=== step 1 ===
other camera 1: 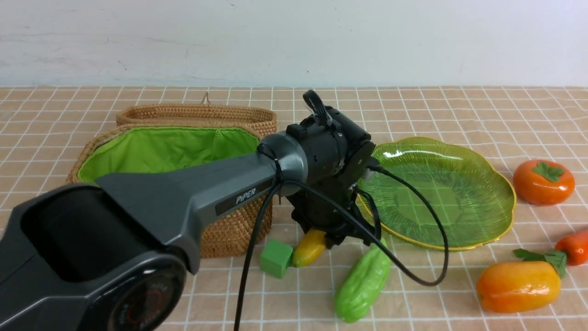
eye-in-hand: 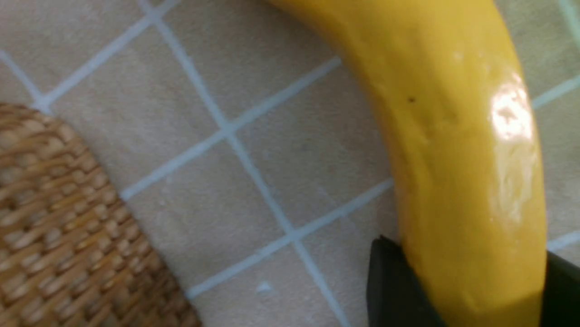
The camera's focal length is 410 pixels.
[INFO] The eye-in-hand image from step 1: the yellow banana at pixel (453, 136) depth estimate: 0.084 m
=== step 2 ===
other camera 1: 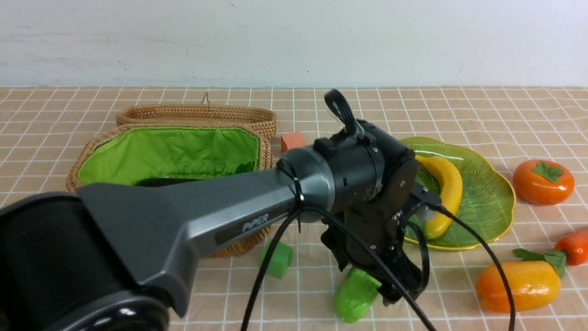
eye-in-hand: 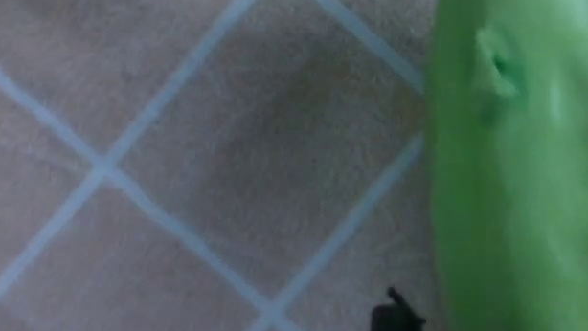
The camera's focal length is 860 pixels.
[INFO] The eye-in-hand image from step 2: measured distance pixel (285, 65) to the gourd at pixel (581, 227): 0.063 m
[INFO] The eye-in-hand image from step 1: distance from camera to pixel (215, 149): 0.137 m
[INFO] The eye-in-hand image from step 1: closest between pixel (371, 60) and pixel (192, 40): pixel (371, 60)
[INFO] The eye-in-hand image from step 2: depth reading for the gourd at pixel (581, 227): 0.105 m
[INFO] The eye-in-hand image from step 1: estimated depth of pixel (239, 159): 0.137 m
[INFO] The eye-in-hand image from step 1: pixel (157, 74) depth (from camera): 0.135 m
